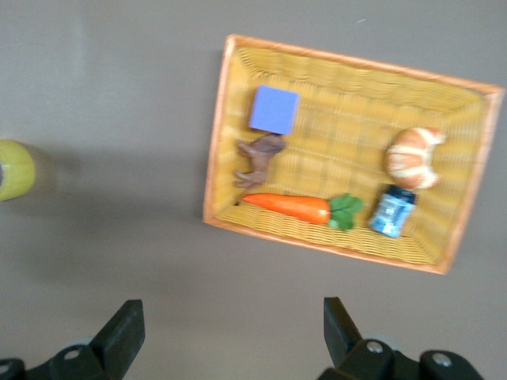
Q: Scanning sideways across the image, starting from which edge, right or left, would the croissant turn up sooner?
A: Right
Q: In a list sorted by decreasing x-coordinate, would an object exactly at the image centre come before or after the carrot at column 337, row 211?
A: After
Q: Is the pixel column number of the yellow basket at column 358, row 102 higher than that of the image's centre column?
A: Yes
